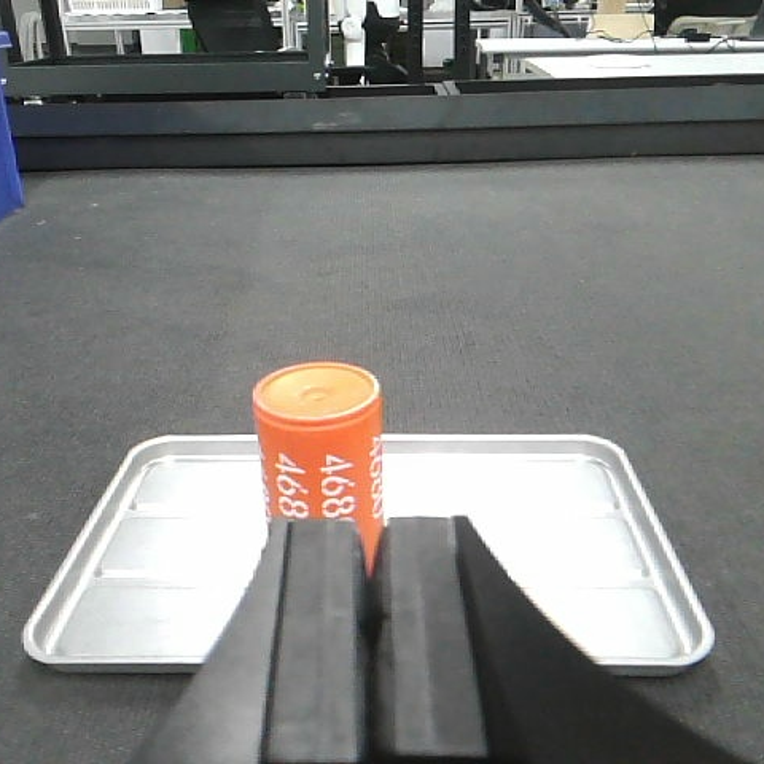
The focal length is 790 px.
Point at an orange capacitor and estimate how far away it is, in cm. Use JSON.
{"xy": [319, 443], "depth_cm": 26.7}
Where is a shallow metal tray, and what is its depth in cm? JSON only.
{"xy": [529, 534], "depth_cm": 33.1}
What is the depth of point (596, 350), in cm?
49.0
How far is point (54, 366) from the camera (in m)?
0.488
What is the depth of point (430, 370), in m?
0.472
